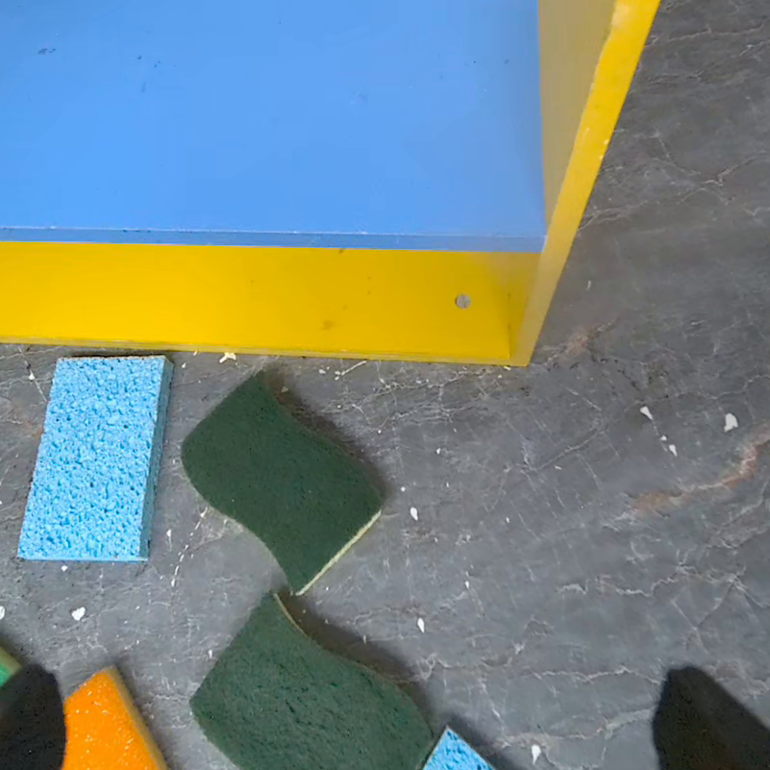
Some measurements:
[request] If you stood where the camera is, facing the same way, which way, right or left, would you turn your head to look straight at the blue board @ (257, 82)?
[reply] left
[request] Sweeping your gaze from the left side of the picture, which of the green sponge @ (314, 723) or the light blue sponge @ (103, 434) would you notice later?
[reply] the green sponge
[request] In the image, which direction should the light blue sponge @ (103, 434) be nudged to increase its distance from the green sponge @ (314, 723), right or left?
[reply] left
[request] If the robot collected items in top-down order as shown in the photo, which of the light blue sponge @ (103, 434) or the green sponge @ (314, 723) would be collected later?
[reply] the green sponge
